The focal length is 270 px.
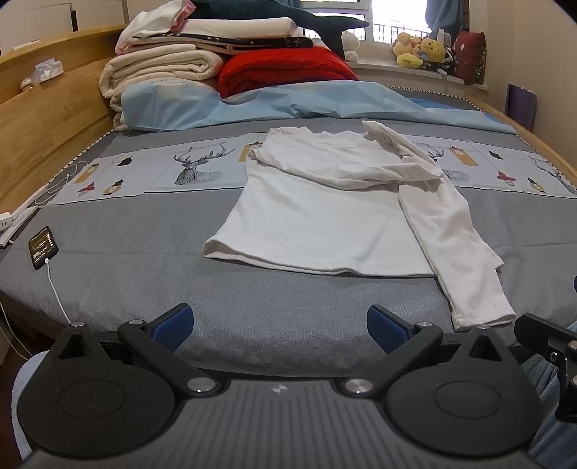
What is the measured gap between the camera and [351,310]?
31.7 centimetres

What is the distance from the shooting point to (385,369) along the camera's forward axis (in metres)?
0.067

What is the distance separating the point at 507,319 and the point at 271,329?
1.027 feet

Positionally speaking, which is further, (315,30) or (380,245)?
(315,30)

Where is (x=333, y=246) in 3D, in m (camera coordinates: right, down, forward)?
(0.077, 0.008, 0.397)

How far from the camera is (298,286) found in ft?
1.162

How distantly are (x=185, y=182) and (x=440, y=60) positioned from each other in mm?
1681

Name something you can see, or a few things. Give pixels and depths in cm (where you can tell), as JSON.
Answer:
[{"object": "white shirt", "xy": [325, 216], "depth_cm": 45.2}, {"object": "phone", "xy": [42, 246]}, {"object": "grey bed cover", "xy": [144, 274], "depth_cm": 39.1}]

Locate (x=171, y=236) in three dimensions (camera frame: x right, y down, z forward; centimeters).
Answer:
(-19.7, -0.9, 45.6)

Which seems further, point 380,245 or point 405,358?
point 380,245

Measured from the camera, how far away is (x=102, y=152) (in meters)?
0.881

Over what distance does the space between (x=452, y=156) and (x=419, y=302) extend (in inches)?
21.67

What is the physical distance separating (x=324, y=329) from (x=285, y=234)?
17.5 cm

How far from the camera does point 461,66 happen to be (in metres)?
1.140

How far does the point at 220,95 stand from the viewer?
976 mm

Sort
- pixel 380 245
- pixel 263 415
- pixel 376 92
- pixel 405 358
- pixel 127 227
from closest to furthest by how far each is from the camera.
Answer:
1. pixel 263 415
2. pixel 405 358
3. pixel 380 245
4. pixel 127 227
5. pixel 376 92

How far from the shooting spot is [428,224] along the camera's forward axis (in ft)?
1.316

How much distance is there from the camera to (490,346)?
68 mm
